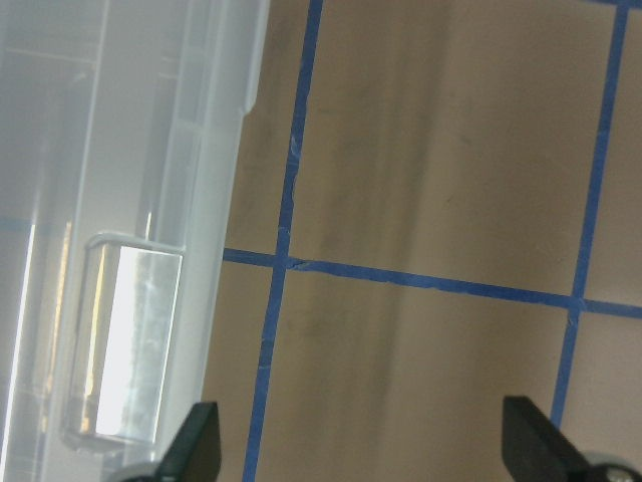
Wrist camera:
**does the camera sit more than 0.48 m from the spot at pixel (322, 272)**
No

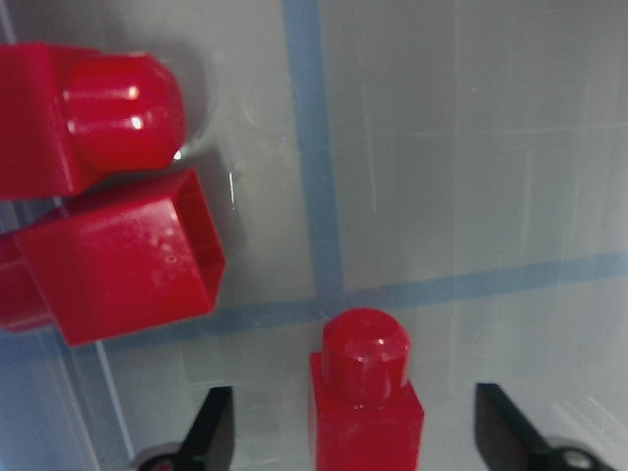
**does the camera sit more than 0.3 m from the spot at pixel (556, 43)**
No

